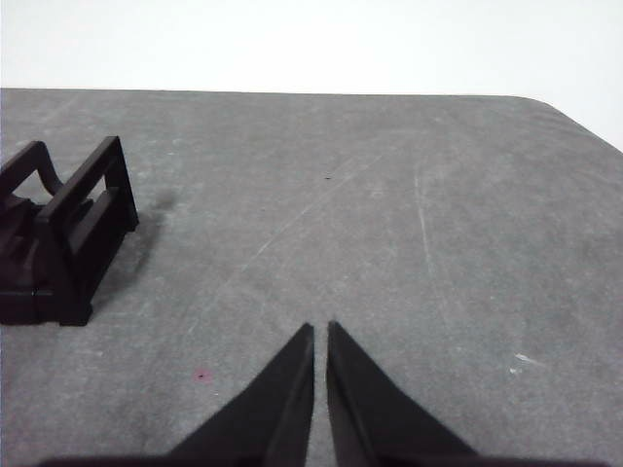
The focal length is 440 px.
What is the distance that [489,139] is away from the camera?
0.572 m

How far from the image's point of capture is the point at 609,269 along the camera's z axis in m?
0.350

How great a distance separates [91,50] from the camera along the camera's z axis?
640mm

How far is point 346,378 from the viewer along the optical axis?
0.294 ft

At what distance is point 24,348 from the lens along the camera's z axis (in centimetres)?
25.7

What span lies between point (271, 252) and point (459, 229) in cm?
16.9

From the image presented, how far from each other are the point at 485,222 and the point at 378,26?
38.8cm

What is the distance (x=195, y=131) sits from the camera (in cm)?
54.4

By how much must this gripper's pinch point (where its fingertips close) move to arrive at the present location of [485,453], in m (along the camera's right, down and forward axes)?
(0.081, 0.080, 0.095)

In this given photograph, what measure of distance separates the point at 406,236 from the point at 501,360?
134mm

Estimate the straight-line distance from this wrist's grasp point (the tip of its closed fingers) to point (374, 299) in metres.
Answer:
0.189

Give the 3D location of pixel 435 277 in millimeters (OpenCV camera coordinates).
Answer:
(87, 34, 330)

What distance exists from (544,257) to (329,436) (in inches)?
9.43

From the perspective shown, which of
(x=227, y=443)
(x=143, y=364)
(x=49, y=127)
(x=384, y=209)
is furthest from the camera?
(x=49, y=127)

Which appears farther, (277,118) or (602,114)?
(602,114)

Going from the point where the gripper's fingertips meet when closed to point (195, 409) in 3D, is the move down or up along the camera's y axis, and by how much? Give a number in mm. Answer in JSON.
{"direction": "down", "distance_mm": 63}

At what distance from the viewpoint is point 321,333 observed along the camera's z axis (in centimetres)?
27.9

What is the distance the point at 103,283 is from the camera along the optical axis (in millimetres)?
307

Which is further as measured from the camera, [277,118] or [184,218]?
[277,118]

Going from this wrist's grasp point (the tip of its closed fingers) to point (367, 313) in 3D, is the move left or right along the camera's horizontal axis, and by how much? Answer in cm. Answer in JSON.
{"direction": "right", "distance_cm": 3.1}

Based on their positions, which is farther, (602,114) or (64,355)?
(602,114)

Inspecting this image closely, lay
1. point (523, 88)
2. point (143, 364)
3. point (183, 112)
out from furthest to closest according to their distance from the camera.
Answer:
point (523, 88) > point (183, 112) > point (143, 364)

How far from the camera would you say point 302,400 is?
9.3 centimetres

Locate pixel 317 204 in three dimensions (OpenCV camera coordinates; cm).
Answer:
(-0.1, -2.6, 41.2)

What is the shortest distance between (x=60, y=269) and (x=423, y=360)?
0.219 meters

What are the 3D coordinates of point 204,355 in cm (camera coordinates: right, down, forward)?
(-6.7, 7.3, 25.9)

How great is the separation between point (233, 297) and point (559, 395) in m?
0.207
